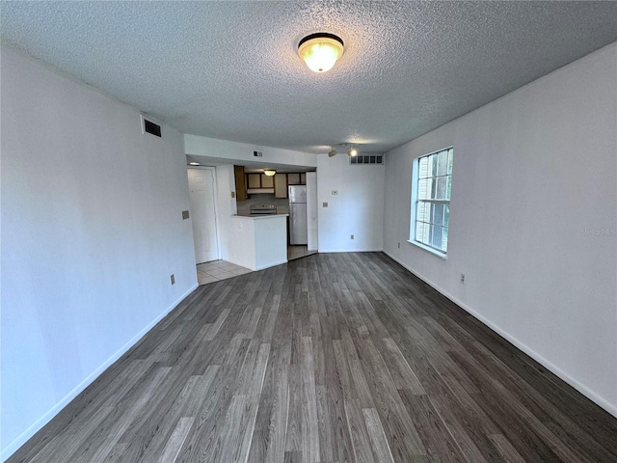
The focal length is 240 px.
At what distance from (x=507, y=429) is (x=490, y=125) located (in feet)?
8.22

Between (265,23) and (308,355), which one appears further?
(308,355)

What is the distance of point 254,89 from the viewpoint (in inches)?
80.6

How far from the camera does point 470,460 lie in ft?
4.12

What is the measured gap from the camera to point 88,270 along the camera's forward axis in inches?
73.5

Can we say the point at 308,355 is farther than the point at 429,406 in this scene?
Yes

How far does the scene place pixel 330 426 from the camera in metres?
1.45

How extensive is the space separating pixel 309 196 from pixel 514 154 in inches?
171

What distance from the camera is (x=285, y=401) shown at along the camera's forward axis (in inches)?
64.4

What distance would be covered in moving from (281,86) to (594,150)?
7.29 feet

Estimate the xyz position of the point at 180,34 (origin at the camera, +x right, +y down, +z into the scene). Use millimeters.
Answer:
(-697, -1075, 1324)

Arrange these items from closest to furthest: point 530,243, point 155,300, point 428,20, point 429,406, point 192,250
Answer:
1. point 428,20
2. point 429,406
3. point 530,243
4. point 155,300
5. point 192,250

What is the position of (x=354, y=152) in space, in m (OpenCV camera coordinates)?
(0.88, -1.50, 4.64)

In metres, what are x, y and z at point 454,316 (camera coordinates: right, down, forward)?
(1.63, 0.95, 2.71)

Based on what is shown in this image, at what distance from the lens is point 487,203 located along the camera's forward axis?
2.50 m

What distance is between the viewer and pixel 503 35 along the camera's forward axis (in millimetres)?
1364

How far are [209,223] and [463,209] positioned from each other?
14.6 feet

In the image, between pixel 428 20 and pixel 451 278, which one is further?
pixel 451 278

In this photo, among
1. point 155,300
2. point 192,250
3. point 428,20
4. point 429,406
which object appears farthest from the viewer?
point 192,250

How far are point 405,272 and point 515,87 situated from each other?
9.65 ft

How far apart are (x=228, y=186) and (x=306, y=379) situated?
155 inches

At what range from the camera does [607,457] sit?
1249mm

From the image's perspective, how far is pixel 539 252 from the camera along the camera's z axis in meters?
1.96
